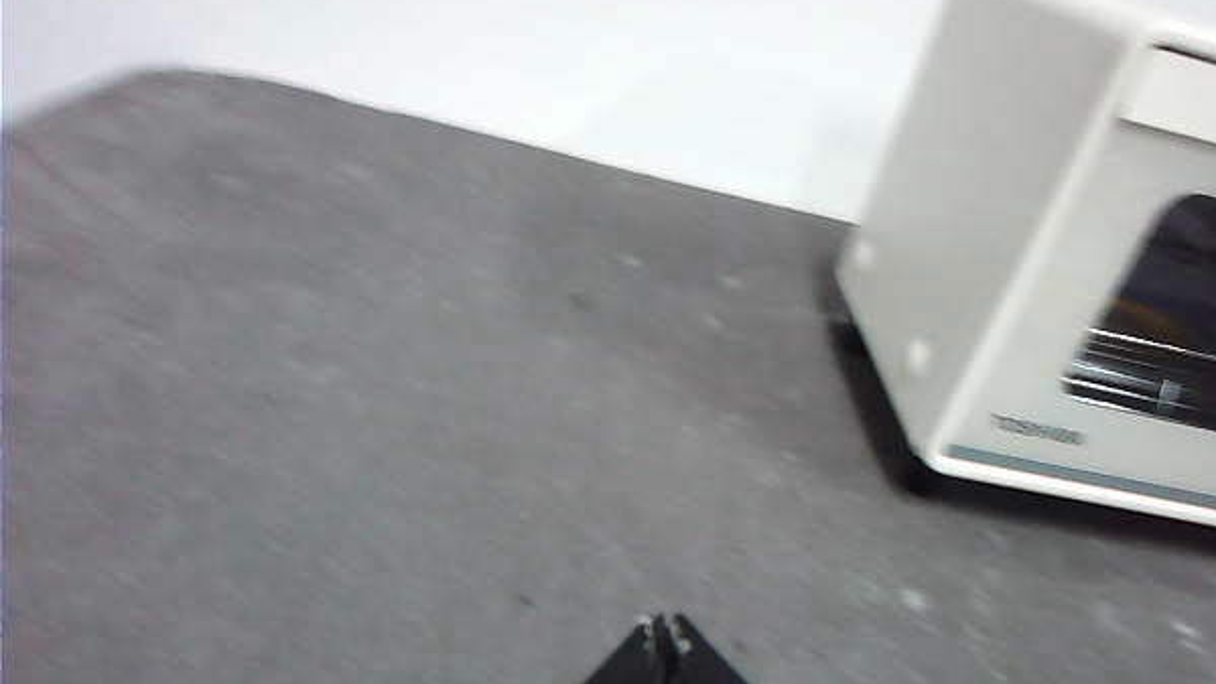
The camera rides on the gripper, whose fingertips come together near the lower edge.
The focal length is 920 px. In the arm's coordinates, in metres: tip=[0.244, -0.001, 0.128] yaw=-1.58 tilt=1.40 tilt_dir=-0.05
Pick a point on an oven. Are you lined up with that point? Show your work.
Oven: pixel (1097, 256)
Spot straight below the gripper: below the picture
Error right in the picture ~ 0.158 m
Error up in the picture ~ 0.238 m
Picture right, in the arm's axes = (cos(yaw), sin(yaw)) = (cos(-1.58), sin(-1.58)) = (-0.009, -1.000)
Picture up, in the arm's axes = (-sin(yaw), cos(yaw)) = (1.000, -0.009)
Move = error right * picture right + error up * picture up = 0.158 * (-0.009, -1.000) + 0.238 * (1.000, -0.009) = (0.237, -0.160) m
Target = tip + move = (0.244, -0.001) + (0.237, -0.160) = (0.481, -0.161) m
Distance to move = sqrt(0.237**2 + (-0.160)**2) = 0.286 m
Lined up (within 0.02 m)? 0.286 >= 0.02, so no
